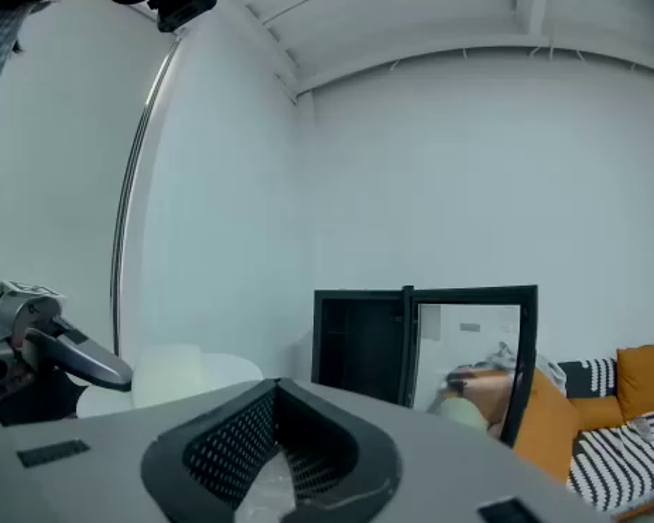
* **camera range to point column 134, row 201:** 1.8 feet.
* **camera range to point column 116, row 317:** 1.5 feet.
* **camera range to point column 448, row 219:** 3.7 feet.
